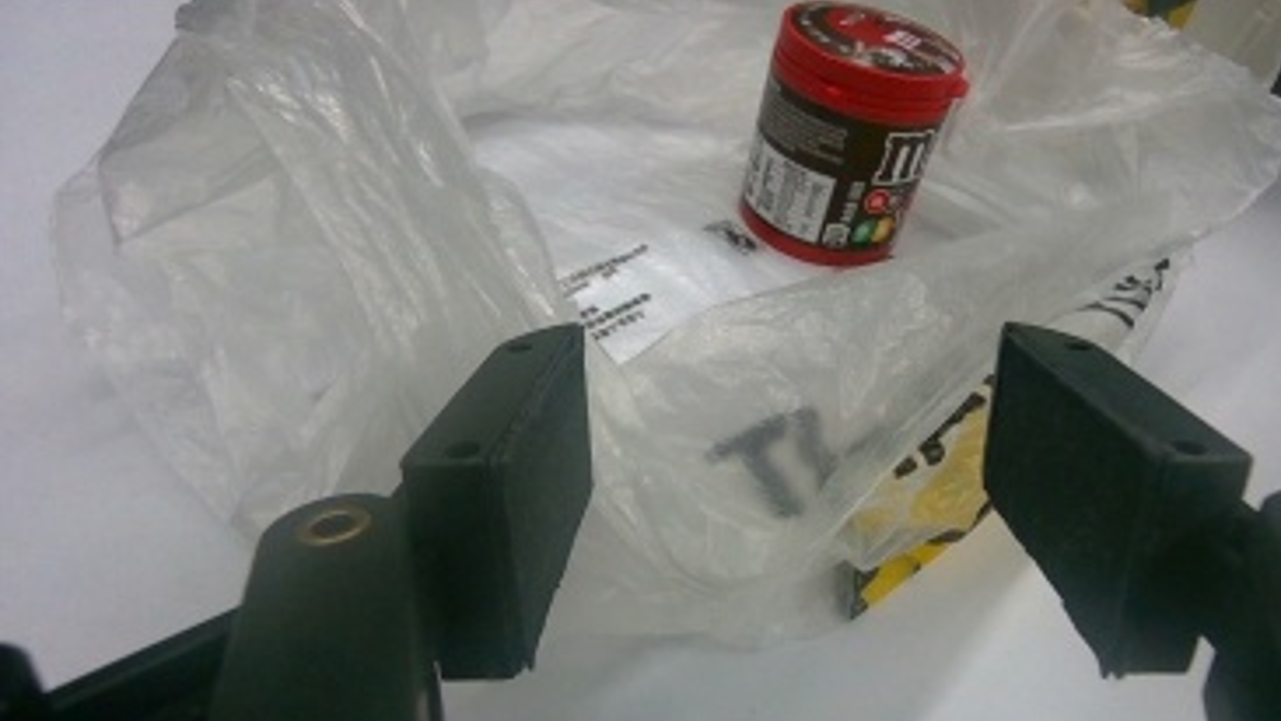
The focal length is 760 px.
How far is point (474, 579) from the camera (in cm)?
7.2
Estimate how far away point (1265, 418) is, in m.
0.278
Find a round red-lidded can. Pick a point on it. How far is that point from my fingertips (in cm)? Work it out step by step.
Where the fingertips would meet: pixel (775, 370), depth ≈ 10.8 cm
Round red-lidded can: pixel (852, 131), depth ≈ 24.8 cm
Forward = object depth − fingertip depth = 24.8 − 10.8 = 14.0 cm
Right of the fingertips ≈ 3.1 cm
Down from the fingertips ≈ -8.4 cm
Distance = √(forward² + right² + down²) = √(14.0² + 3.1² + (-8.4)²) = 16.6 cm
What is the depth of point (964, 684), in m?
0.179
